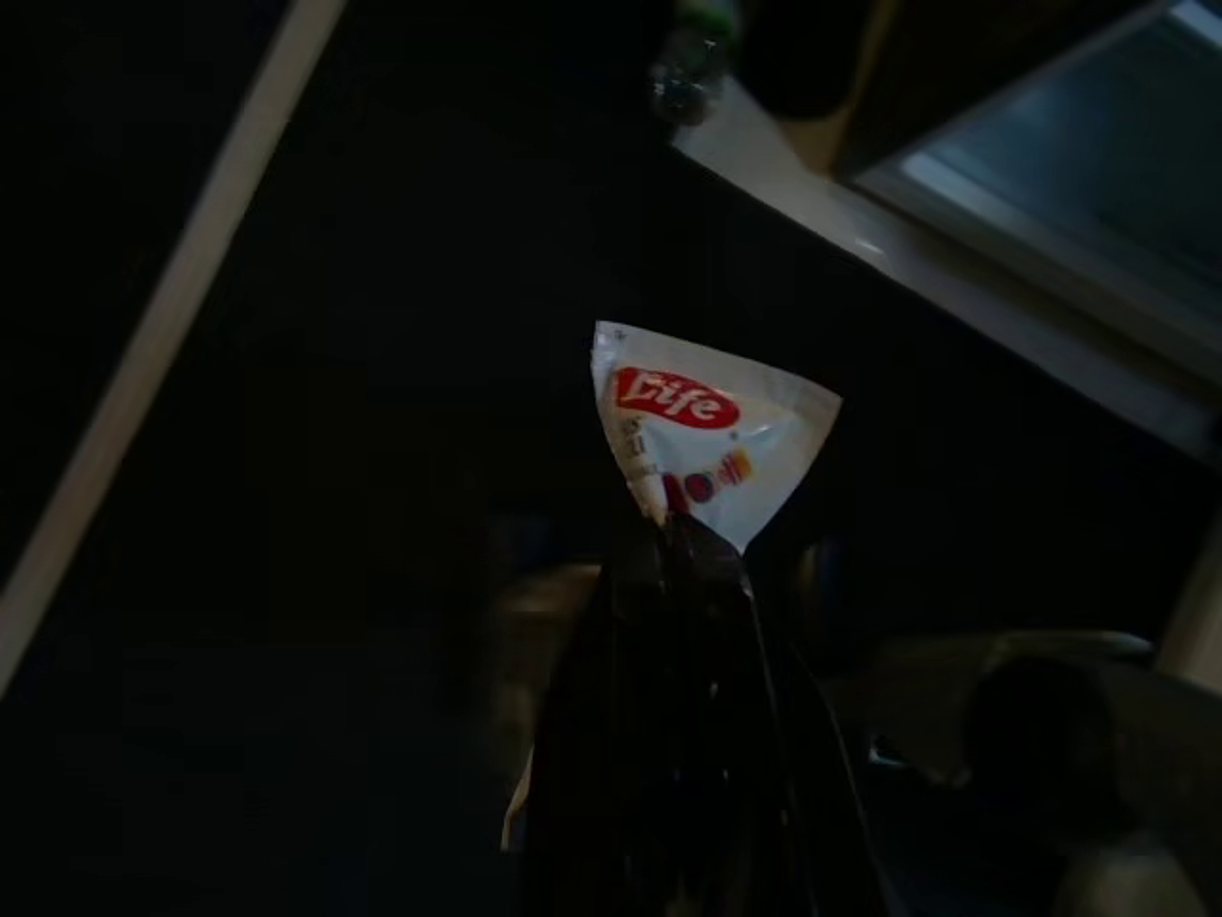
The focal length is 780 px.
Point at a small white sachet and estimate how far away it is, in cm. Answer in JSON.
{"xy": [705, 434], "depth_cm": 12.1}
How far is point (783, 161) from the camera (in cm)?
60.1
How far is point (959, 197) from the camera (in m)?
0.610
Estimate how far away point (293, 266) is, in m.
0.531
